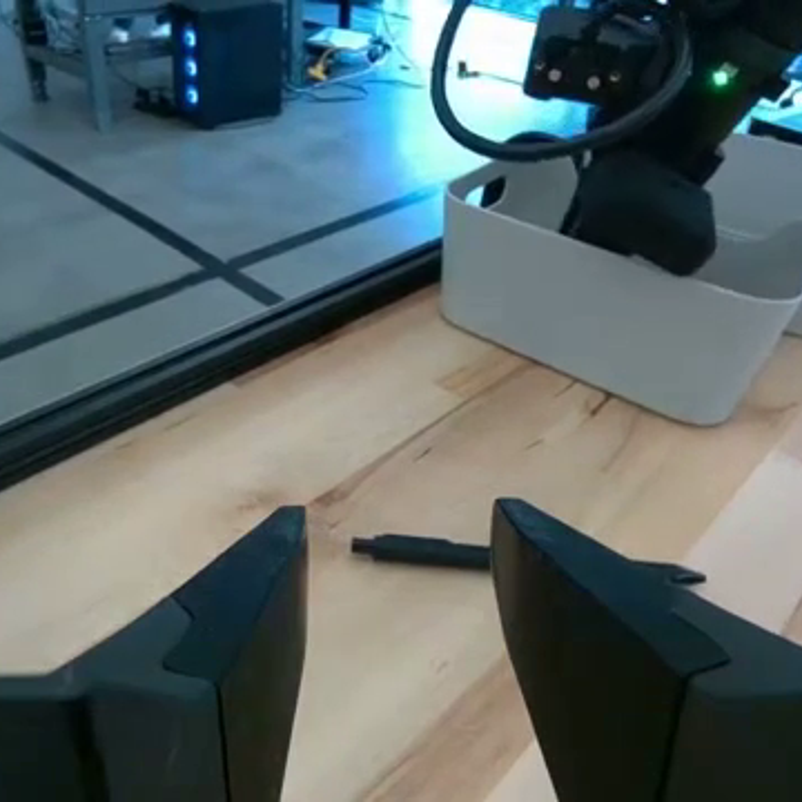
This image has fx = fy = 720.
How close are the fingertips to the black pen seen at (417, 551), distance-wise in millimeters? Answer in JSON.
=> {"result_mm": 193}
